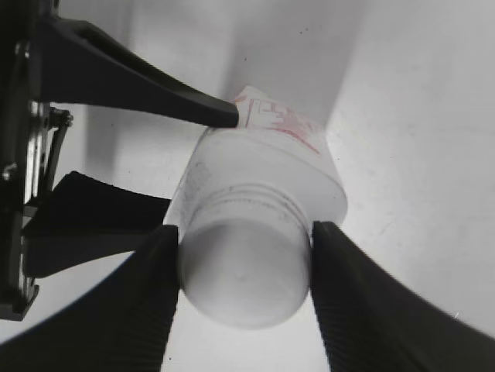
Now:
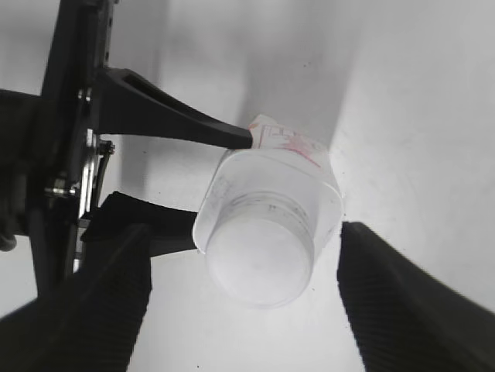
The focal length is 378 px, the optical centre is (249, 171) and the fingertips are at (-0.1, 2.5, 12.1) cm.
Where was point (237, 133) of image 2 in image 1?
[219, 108]
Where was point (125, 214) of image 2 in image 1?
[83, 201]
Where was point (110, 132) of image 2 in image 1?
[57, 101]
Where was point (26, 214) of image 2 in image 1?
out of view
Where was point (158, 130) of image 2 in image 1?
[121, 100]
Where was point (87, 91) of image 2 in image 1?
[26, 46]
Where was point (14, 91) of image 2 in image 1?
out of view
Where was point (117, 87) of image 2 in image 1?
[67, 43]
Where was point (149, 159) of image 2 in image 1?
[119, 132]
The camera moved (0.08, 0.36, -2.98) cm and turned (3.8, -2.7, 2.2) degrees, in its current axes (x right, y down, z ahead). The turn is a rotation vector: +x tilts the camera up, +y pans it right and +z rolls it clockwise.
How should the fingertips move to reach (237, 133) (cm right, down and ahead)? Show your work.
Match in image 1: (219, 108)
Lens distortion: small
Without the rotation = (219, 108) rotated by (-3.8, 2.7, -2.2) degrees = (235, 134)
Parallax in x = 235 − 237 = -2 px, too small to triangulate
Depth ≈ 17.3 cm
Right of the camera = (x − centre x) × depth / focal length = (237 − 249) × 17.3 / 378 = -0.5 cm
Down from the camera = (y − centre y) × depth / focal length = (133 − 171) × 17.3 / 378 = -1.7 cm
Offset = (right, down, depth) − fingertips = (-0.5, -1.7, 17.3) − (-0.1, 2.5, 12.1) = (-0.4, -4.2, 5.2) cm
Would the fingertips close on that exact spot? no
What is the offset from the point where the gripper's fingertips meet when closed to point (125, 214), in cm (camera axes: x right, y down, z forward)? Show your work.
Match in image 1: (83, 201)
Lens distortion: small
Without the rotation = (83, 201) rotated by (-3.8, 2.7, -2.2) degrees = (104, 232)
Parallax in x = 104 − 125 = -21 px
Pixels from centre = 104 − 249 = -145 px
Depth = (focal length × move right − pixels from centre × move ahead) / parallax = (378 × 0.08 − (-145) × (-2.98)) / (-21) = (30.24 − 432.1) / (-21) = -401.86 / (-21) = 19.1 cm
Right of the camera = (x − centre x) × depth / focal length = (125 − 249) × 19.1 / 378 = -6.3 cm
Down from the camera = (y − centre y) × depth / focal length = (214 − 171) × 19.1 / 378 = 2.2 cm
Offset = (right, down, depth) − fingertips = (-6.3, 2.2, 19.1) − (-0.1, 2.5, 12.1) = (-6.2, -0.3, 7.0) cm
Would the fingertips close on that exact spot? no
